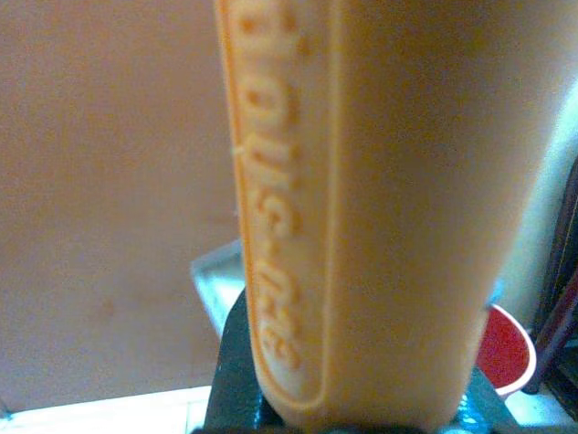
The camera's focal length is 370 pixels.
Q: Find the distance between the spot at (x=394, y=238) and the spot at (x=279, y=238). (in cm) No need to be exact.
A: 2 cm
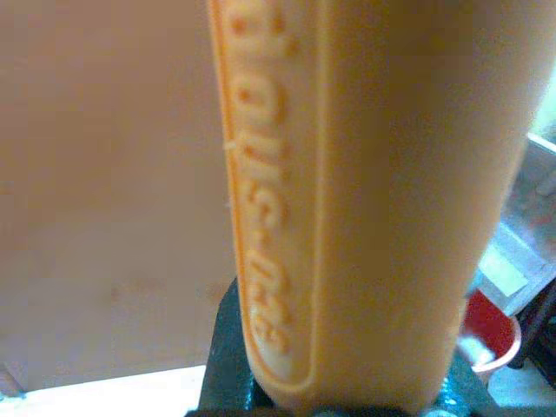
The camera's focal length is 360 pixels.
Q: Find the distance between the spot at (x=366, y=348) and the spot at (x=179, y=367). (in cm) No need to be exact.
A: 96 cm
